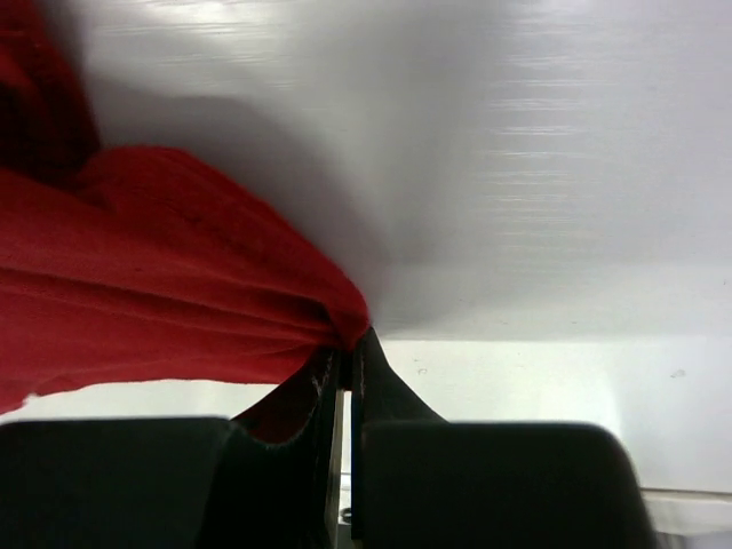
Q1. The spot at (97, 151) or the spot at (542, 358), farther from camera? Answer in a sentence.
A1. Of the spot at (97, 151) and the spot at (542, 358), the one farther from the camera is the spot at (542, 358).

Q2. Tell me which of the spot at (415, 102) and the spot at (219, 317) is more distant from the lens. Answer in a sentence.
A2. Comparing the spot at (415, 102) with the spot at (219, 317), the object at greater depth is the spot at (219, 317).

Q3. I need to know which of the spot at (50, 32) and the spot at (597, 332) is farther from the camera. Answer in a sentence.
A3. Looking at the spot at (50, 32) and the spot at (597, 332), the one further back is the spot at (597, 332).

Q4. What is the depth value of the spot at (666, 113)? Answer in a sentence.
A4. The distance from the camera to the spot at (666, 113) is 81 mm.

